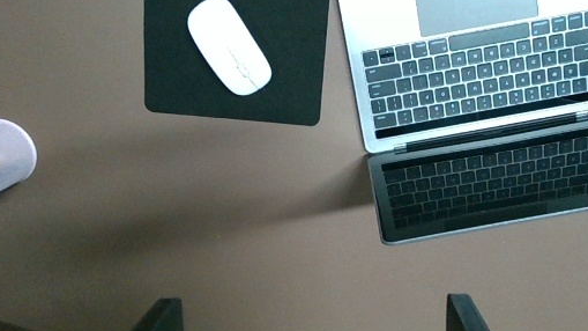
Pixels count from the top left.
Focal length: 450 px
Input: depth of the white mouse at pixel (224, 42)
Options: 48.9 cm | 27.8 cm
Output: 48.9 cm
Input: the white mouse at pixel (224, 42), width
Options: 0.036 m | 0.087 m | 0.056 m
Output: 0.056 m
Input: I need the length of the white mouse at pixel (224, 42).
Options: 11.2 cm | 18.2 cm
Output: 11.2 cm
